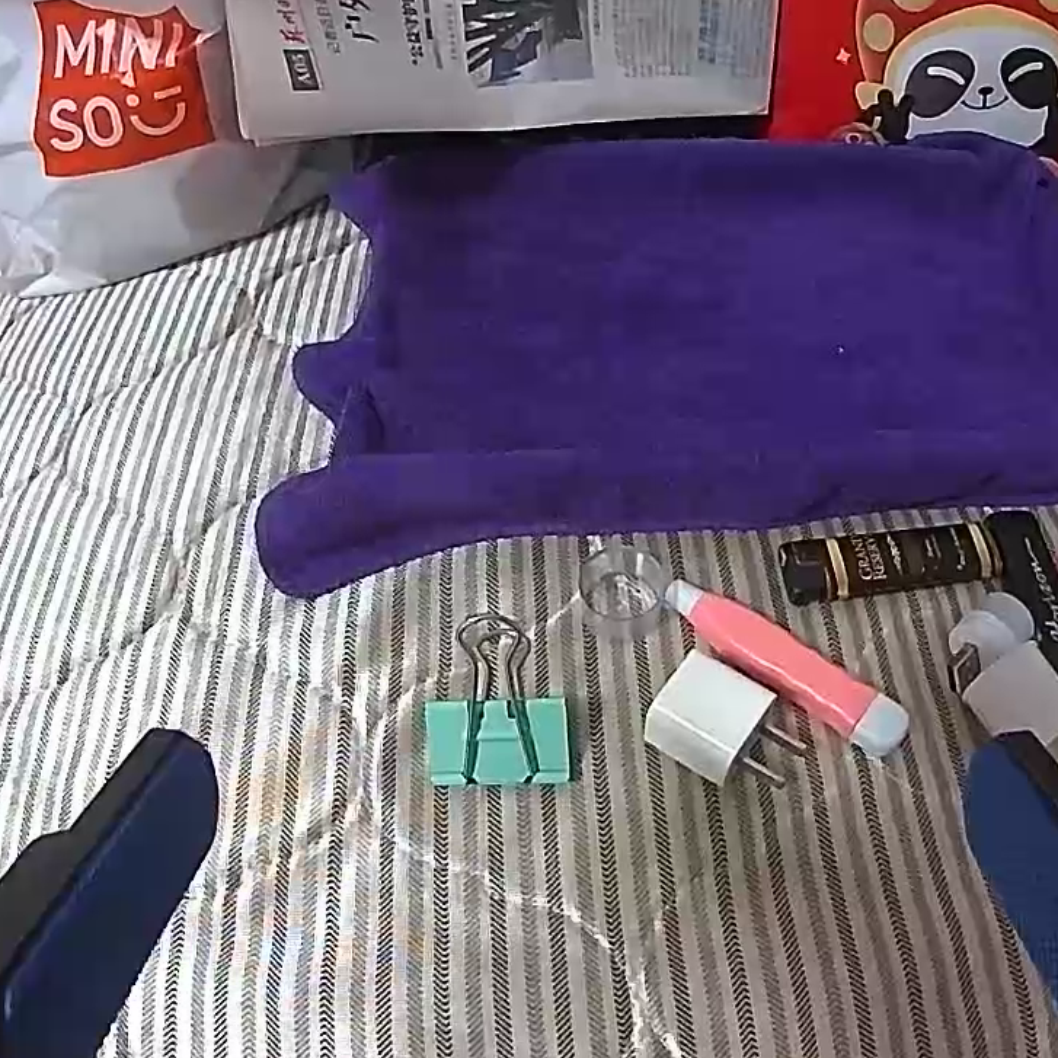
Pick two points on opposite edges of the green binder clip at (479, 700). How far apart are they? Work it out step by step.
Real size ≈ 3.7 cm
Endpoints: (433, 702), (556, 697)
Size in pixels = sqrt((556 - 433)^2 + (702 - 697)^2) = 123 px
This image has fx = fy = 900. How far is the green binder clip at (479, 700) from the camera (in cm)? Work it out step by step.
Depth = focal length * real size / size in pixels = 900 * 3.7 / 123 = 27.1 cm
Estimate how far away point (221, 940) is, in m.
0.217
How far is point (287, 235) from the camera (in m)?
0.438
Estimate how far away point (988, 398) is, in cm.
35.0
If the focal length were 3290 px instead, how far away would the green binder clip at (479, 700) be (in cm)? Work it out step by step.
Depth = focal length * real size / size in pixels = 3290 * 3.7 / 123 = 99.0 cm
